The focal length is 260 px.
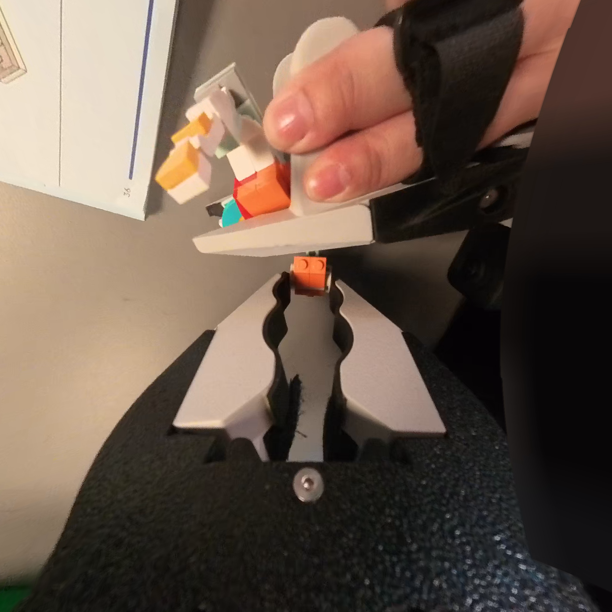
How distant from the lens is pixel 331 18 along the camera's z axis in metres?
0.07

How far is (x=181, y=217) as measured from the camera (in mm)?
132

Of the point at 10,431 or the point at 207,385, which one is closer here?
the point at 207,385

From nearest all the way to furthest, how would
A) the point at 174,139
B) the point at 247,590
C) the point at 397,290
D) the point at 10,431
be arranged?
the point at 247,590, the point at 174,139, the point at 10,431, the point at 397,290

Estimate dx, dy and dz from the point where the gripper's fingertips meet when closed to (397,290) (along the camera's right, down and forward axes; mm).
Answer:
(76, 3, 61)

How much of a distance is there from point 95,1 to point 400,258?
0.642ft

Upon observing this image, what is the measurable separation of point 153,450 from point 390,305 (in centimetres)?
19.4

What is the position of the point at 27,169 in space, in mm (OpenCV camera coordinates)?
(-112, -55, 103)

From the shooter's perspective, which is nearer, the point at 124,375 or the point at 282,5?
the point at 282,5

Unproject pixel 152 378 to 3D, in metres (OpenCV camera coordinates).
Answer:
(-0.097, 0.045, 0.161)

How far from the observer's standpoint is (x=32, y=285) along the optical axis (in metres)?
0.12

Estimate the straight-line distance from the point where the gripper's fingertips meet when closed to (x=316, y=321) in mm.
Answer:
50

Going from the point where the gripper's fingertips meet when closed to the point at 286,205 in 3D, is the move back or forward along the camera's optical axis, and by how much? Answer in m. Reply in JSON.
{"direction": "back", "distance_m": 0.058}

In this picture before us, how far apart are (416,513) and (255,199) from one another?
0.10m

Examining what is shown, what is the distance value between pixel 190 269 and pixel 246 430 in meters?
0.11

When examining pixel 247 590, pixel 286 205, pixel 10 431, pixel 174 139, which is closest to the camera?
pixel 247 590

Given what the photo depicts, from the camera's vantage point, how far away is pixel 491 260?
147 millimetres

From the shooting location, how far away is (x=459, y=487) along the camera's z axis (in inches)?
2.07

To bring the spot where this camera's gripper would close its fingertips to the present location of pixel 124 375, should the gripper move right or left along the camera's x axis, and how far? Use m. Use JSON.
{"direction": "left", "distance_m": 0.109}

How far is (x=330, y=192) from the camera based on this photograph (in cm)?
8.0

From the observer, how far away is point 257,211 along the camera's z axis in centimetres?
9.5

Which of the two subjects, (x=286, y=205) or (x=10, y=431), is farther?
(x=10, y=431)

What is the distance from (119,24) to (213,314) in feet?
0.41

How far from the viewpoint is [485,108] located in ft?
0.21

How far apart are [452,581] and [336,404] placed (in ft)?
0.13

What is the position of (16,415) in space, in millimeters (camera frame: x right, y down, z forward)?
(-157, 59, 139)

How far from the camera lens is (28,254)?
0.12 m
